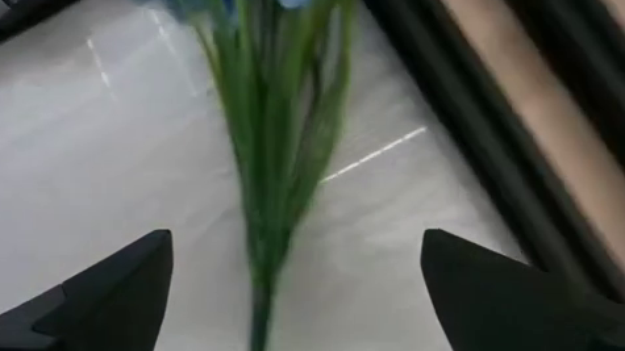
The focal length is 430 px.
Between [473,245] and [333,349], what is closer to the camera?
[473,245]

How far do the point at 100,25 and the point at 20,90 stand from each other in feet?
0.16

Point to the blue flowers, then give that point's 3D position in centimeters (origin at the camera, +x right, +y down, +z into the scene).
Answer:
(270,130), at (-1.7, -1.7, 16.5)

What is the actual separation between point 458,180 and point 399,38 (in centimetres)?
6.5

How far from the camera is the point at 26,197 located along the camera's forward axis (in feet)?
0.60

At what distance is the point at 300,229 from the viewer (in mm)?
184

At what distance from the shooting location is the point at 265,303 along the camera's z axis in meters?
0.18

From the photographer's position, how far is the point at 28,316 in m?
0.06

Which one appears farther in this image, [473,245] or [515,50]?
[515,50]

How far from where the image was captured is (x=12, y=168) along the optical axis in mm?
184

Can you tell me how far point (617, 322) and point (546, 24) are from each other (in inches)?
6.09

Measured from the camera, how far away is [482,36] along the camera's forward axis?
0.604ft

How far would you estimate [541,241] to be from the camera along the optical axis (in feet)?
0.58

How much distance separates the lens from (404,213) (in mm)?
186

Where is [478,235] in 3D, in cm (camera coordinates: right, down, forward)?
(6.8, 2.5, 18.5)

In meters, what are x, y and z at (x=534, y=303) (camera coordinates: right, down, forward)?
(0.037, 0.021, 0.074)

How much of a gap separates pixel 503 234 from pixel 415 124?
5.8cm
